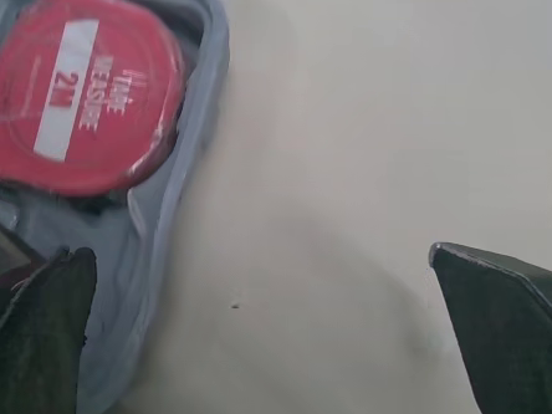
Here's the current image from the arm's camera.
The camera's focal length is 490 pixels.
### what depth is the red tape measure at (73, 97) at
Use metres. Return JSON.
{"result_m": 0.127}

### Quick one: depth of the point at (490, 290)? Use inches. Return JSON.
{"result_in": 3.2}

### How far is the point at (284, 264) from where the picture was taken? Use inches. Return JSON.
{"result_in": 5.4}

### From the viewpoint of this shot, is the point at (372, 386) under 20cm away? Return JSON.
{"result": true}

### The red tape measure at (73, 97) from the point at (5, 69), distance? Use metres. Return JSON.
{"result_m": 0.023}

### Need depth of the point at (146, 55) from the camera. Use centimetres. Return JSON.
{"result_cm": 12.8}

